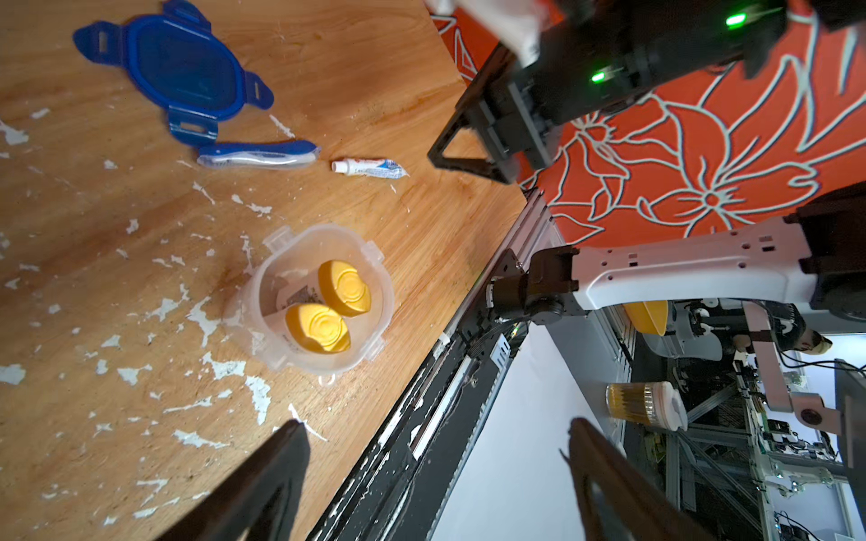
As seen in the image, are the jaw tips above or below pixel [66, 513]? Above
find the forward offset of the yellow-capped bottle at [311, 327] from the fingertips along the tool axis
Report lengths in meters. 0.084
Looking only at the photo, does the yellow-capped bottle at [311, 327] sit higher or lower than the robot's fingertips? Higher
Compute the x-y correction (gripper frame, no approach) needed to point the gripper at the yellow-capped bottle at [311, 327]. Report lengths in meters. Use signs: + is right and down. -0.076, 0.027
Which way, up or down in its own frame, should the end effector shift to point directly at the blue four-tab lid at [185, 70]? up
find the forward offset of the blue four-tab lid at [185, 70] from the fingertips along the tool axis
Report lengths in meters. 0.242
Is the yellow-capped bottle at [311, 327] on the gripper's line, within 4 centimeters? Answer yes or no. No
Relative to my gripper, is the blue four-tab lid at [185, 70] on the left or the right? left
